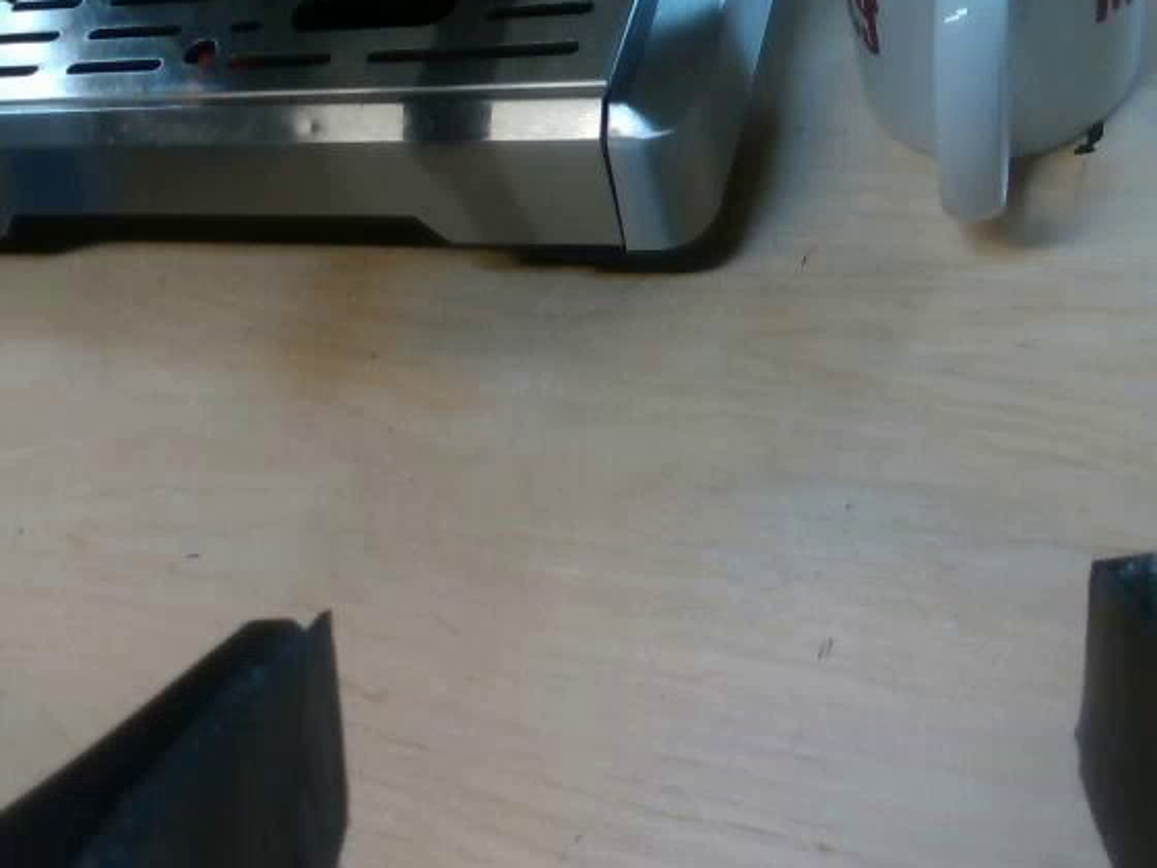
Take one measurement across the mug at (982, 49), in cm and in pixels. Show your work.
Actual size ≈ 7.8 cm
Opposite edges: (860, 49), (1143, 49)
Size in the image = 1143 - 860 = 283 px
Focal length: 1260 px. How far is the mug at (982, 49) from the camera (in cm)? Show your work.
Depth = focal length × actual size / size in the image = 1260 × 7.8 / 283 = 34.7 cm
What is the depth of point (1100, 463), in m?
0.304
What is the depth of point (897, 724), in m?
0.283
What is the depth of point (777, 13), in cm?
41.8
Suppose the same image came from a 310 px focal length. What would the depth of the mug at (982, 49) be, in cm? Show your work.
Depth = focal length × actual size / size in the image = 310 × 7.8 / 283 = 8.5 cm
